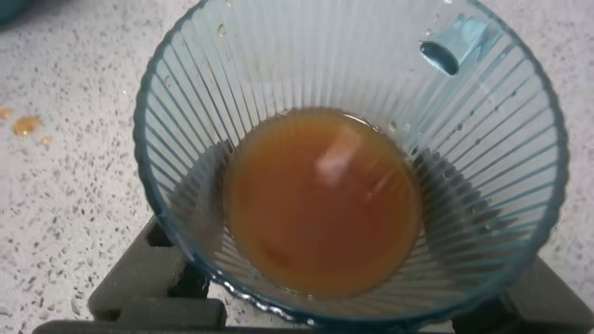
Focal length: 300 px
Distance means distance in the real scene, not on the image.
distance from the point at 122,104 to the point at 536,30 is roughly 31.9 centimeters
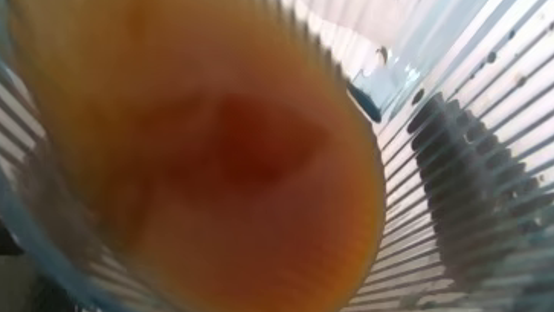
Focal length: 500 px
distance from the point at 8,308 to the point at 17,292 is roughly 0.3 centimeters
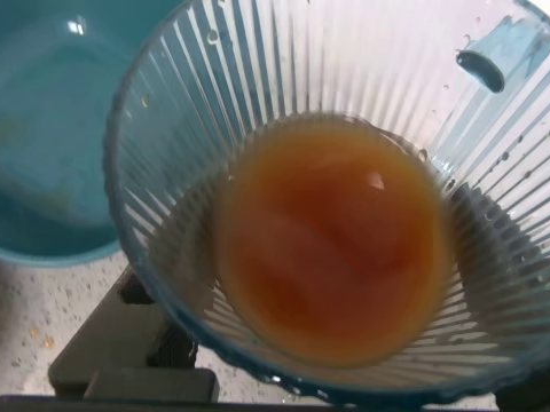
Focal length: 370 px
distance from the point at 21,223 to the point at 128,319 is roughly 22.8 centimeters
